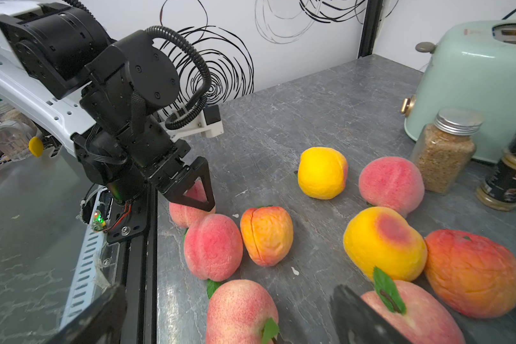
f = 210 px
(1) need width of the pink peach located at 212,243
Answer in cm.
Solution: 7.4 cm.
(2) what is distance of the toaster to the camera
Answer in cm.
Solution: 30.2 cm.
